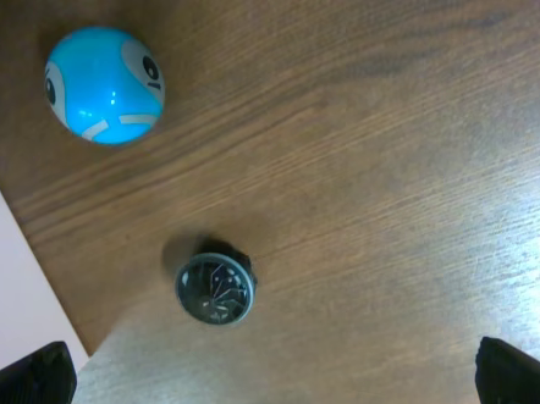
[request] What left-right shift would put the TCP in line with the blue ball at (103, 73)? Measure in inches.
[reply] left 3.1 inches
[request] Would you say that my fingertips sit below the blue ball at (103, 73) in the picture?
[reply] yes
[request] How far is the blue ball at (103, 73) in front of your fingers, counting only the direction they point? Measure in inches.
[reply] 5.1 inches
